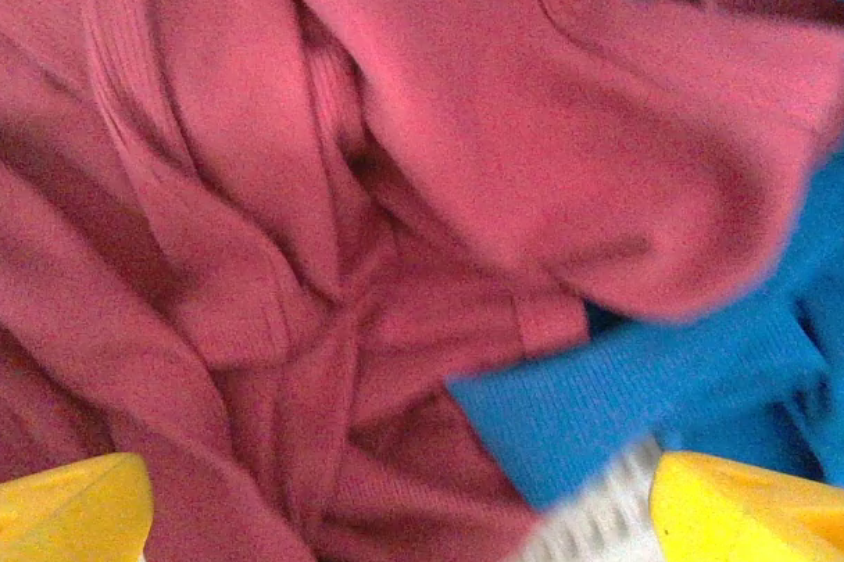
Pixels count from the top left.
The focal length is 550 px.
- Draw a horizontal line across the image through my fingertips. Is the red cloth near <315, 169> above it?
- yes
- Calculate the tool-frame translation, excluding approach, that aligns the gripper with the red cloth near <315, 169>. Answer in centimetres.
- 2.0cm to the left / 3.8cm up
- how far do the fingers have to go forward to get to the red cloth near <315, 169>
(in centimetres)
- around 6.2cm
